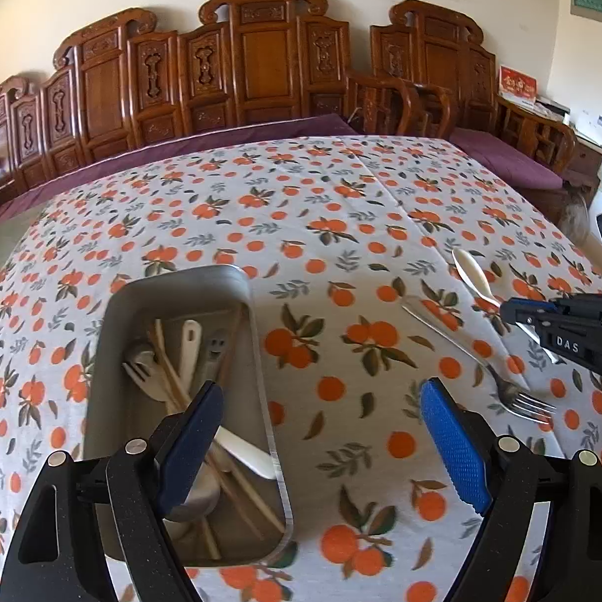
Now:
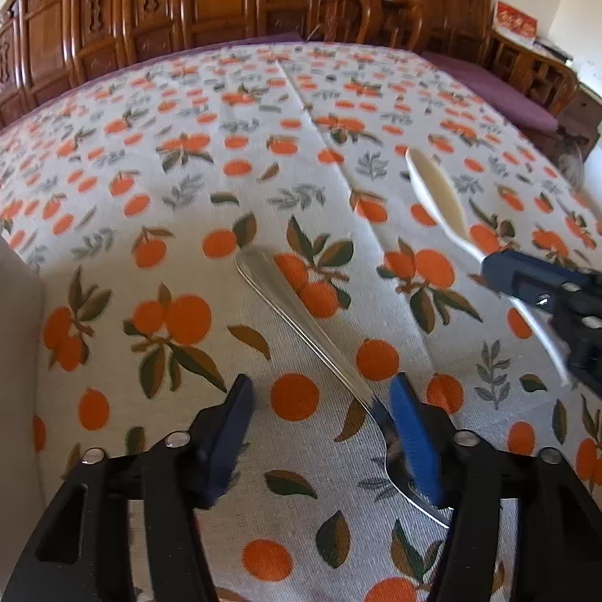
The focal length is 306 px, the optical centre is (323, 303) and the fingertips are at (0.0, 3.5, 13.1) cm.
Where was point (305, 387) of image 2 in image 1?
[453, 362]
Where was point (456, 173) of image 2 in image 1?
[498, 247]
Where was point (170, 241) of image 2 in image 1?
[354, 291]
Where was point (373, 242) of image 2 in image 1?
[466, 292]
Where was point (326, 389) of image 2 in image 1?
[463, 362]
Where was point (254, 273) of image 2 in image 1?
[413, 309]
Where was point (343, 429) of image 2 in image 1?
[475, 380]
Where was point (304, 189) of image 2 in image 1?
[422, 263]
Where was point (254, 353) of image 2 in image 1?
[426, 348]
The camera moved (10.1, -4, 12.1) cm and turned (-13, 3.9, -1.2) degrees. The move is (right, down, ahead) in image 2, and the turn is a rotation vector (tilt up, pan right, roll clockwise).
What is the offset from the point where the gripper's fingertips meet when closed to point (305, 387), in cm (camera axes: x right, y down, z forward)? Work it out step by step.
Same point in image 1: (453, 362)
Lens distortion: too large to triangulate
Depth by eye ≈ 12.9 cm
Right of the camera = (x − centre x) × depth / focal length = (305 − 323) × 12.9 / 306 = -0.8 cm
Down from the camera = (y − centre y) × depth / focal length = (387 − 303) × 12.9 / 306 = 3.5 cm
Offset = (right, down, depth) − fingertips = (-0.8, 3.5, 12.9) − (0.0, 3.5, 13.1) = (-0.8, 0.0, -0.2) cm
Between the fingers? yes
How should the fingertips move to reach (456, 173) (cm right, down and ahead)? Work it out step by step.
Same point in image 1: (498, 247)
Lens distortion: too large to triangulate
Depth by eye ≈ 22.1 cm
Right of the camera ≈ 11.1 cm
Down from the camera ≈ -10.8 cm
Offset = (right, down, depth) − fingertips = (11.1, -10.8, 22.1) − (0.0, 3.5, 13.1) = (11.1, -14.3, 9.0) cm
Between the fingers? no
